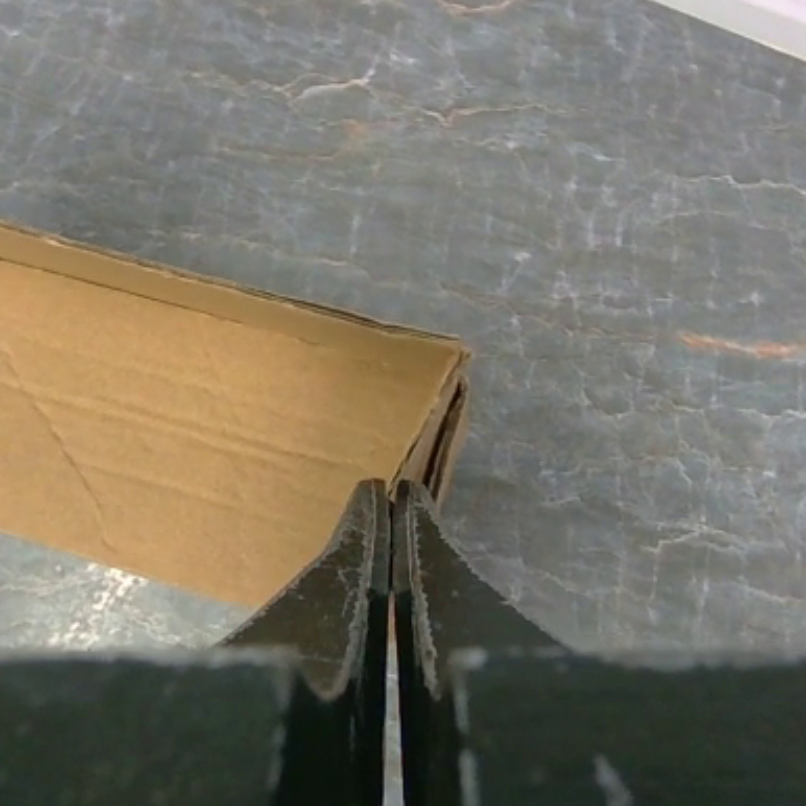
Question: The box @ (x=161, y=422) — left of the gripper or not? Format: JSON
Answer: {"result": true}

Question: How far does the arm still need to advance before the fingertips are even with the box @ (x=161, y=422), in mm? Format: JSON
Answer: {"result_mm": 32}

